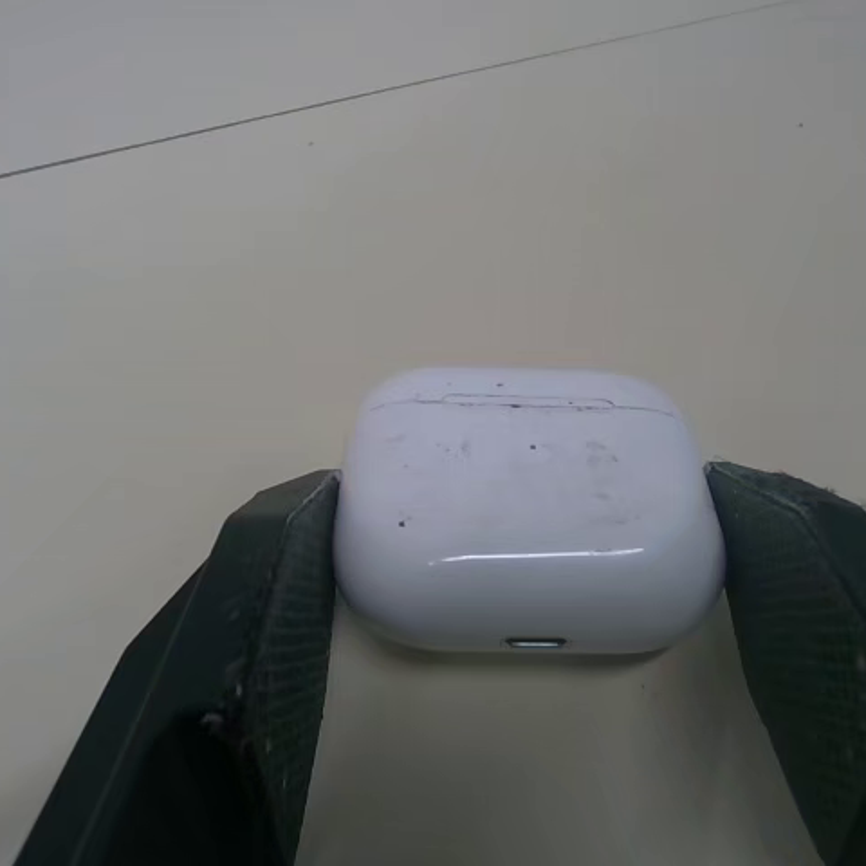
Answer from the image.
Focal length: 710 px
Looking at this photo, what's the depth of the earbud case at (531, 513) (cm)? 8.6
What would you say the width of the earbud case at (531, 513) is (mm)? 48
